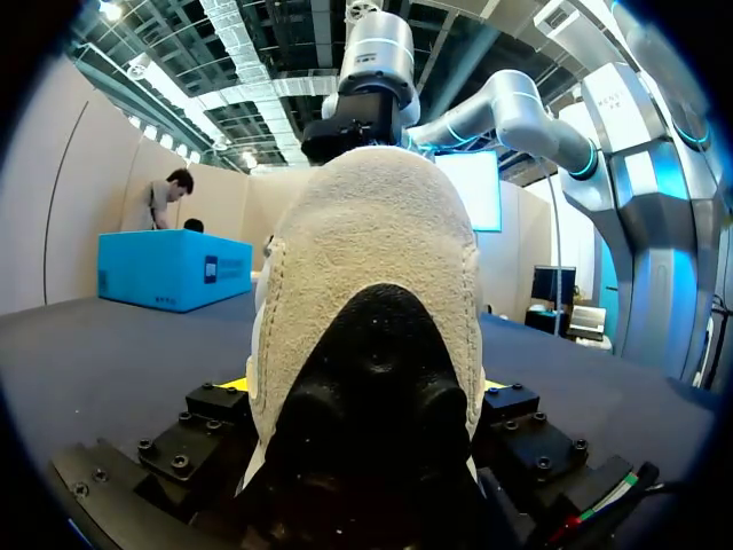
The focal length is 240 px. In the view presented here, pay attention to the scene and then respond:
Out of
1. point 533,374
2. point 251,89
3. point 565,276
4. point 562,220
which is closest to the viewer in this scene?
point 533,374

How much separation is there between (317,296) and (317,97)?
5.770m

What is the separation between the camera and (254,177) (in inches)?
99.10

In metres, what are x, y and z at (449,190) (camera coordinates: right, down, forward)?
(0.030, -0.032, 0.079)

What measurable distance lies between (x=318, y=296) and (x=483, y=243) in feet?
7.568

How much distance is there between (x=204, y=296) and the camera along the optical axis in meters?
0.399

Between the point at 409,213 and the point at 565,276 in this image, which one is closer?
the point at 409,213

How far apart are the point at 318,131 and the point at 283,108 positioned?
202.95 inches

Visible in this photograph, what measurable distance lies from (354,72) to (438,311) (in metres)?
0.294

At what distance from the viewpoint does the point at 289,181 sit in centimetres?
246.3

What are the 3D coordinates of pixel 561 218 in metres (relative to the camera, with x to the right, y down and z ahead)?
(2.525, -0.800, 2.262)

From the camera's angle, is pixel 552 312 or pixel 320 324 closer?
pixel 320 324

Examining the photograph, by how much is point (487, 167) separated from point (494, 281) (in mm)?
1082

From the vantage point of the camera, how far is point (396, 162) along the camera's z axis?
7.5cm

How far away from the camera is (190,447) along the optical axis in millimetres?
41

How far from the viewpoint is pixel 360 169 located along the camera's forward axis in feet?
0.246

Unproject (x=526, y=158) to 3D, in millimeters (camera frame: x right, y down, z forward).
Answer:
(3217, -2427, 3571)

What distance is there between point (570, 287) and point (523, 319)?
0.691 metres

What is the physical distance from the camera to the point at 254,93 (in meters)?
3.180

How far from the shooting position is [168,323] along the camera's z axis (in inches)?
10.08

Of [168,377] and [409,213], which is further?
[168,377]

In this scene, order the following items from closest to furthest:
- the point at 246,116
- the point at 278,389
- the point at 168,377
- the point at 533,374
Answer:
the point at 278,389
the point at 168,377
the point at 533,374
the point at 246,116

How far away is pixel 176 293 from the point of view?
0.321 metres
